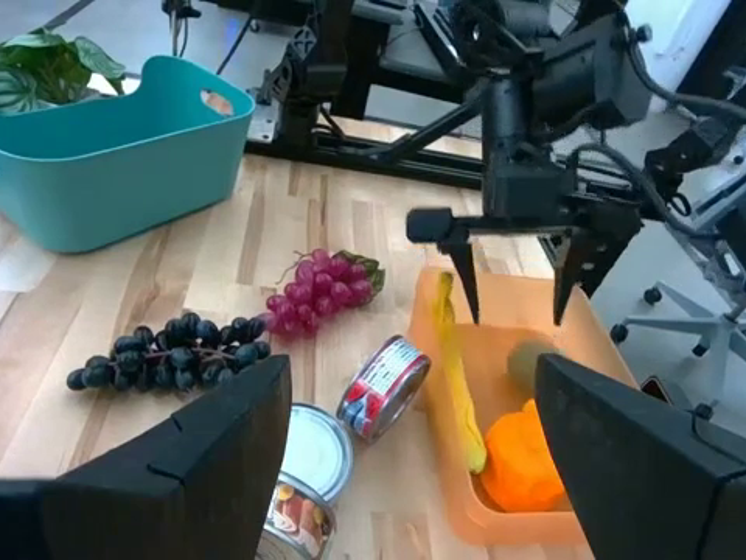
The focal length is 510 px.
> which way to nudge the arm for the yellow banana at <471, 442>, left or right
right
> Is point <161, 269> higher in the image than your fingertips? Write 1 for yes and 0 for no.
1
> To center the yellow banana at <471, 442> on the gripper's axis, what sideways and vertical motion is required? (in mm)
right 67; down 192
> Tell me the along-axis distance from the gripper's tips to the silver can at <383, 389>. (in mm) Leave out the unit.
231
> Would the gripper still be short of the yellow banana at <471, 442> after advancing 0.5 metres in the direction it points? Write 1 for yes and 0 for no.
0
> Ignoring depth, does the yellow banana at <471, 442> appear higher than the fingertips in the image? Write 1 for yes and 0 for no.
0
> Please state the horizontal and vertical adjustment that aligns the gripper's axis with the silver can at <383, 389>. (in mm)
left 2; down 147
